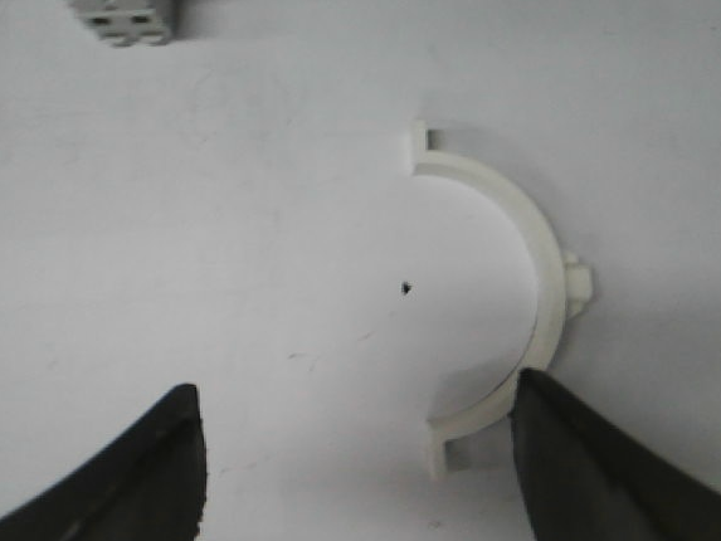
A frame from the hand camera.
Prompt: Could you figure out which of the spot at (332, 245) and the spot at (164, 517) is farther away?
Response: The spot at (332, 245)

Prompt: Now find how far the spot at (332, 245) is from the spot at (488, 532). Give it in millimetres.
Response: 144 mm

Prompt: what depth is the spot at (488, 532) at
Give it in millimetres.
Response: 276 mm

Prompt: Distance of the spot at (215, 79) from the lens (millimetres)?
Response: 298 mm

